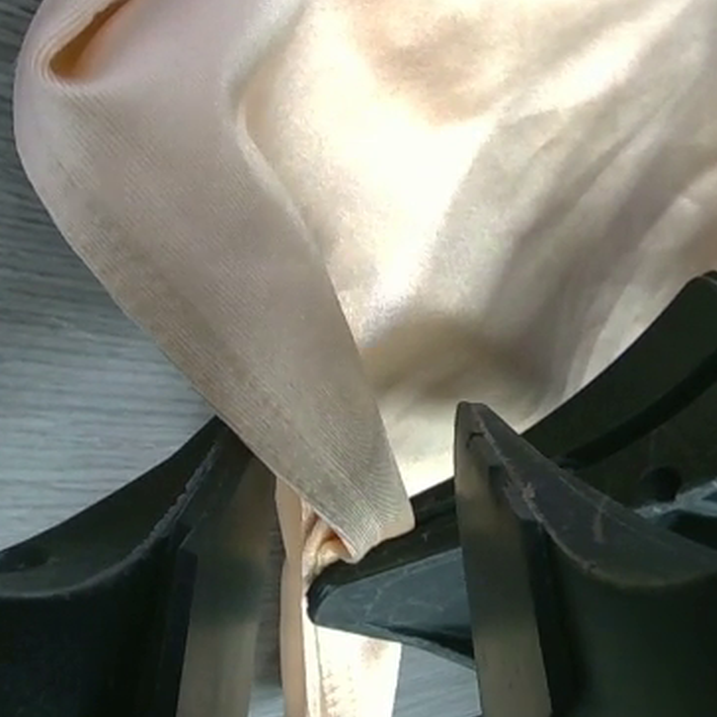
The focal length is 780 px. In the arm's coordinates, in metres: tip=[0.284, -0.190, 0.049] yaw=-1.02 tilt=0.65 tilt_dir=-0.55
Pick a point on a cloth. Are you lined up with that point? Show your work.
Cloth: at (392, 127)
Where the gripper would land if lowered vertically: (361, 415)
Error right in the image ≈ 0.033 m
Error up in the image ≈ 0.040 m
Image right, in the arm's axes = (cos(yaw), sin(yaw)) = (cos(-1.02), sin(-1.02)) = (0.523, -0.852)
Image up, in the arm's axes = (-sin(yaw), cos(yaw)) = (0.852, 0.523)
Move = error right × image right + error up × image up = 0.033 × (0.523, -0.852) + 0.040 × (0.852, 0.523) = (0.051, -0.007) m
Goal = tip + move = (0.284, -0.190) + (0.051, -0.007) = (0.335, -0.197) m
Length of the move = √(0.051² + (-0.007)²) = 0.051 m
Lined up (within 0.02 m)? 0.051 ≥ 0.02, so no
